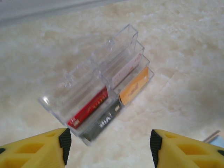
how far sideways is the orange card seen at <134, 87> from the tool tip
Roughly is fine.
5 cm right

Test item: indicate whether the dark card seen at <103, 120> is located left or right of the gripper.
Left

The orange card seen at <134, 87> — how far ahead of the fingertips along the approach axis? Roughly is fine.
Roughly 18 cm

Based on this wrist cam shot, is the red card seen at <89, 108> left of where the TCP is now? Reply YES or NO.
YES

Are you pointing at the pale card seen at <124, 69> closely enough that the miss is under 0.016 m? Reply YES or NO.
NO

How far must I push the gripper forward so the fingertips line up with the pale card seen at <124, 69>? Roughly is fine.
Roughly 17 cm

